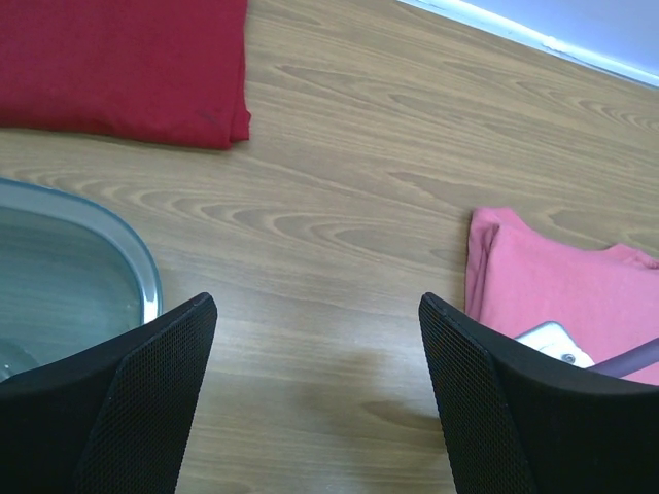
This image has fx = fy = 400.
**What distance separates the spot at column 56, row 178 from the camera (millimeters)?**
324 mm.

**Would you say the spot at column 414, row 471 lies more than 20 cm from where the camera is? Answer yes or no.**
Yes.

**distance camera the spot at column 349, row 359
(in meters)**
0.342 m.

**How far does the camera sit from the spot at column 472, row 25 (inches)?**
19.5 in.

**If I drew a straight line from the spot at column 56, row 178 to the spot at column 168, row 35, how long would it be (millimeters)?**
158 mm.

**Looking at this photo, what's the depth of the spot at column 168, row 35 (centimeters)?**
35.6 cm.

